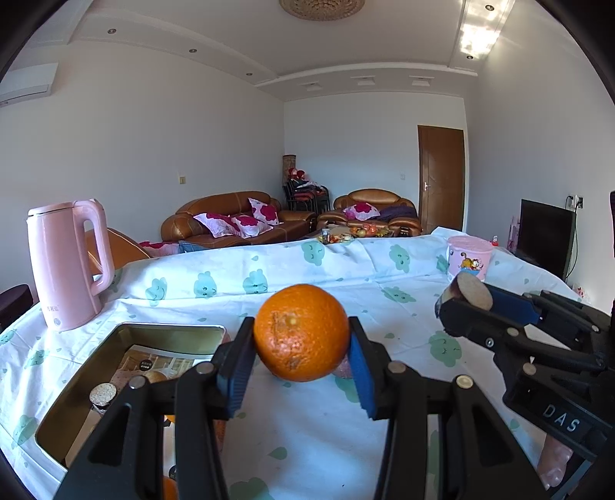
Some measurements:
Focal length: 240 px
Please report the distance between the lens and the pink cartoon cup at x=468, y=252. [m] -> 0.35 m from the camera.
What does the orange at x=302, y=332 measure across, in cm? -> 4 cm, roughly.
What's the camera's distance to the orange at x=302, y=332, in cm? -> It's roughly 9 cm from the lens.
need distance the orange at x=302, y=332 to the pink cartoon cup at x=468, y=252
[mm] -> 402 mm
